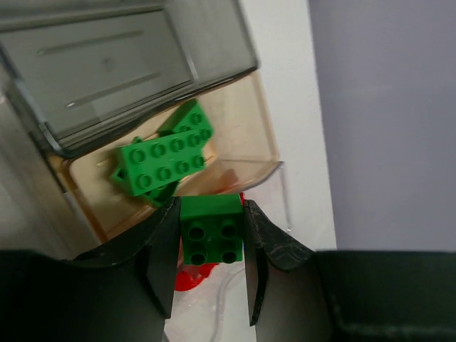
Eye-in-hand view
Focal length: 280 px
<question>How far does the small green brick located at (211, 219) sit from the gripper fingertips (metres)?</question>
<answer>0.014 m</answer>
